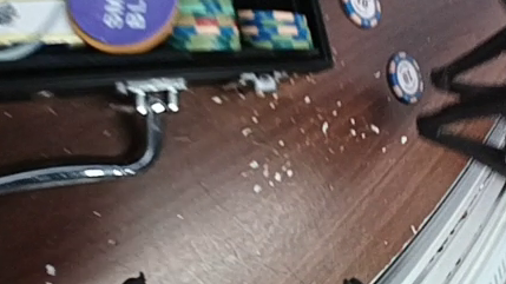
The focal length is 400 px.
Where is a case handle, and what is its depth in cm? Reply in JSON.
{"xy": [33, 179], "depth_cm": 15.1}
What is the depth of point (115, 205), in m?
0.175
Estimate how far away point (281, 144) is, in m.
0.226
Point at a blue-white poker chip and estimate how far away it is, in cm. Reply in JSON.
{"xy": [406, 77], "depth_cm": 29.5}
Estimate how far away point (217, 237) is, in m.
0.196
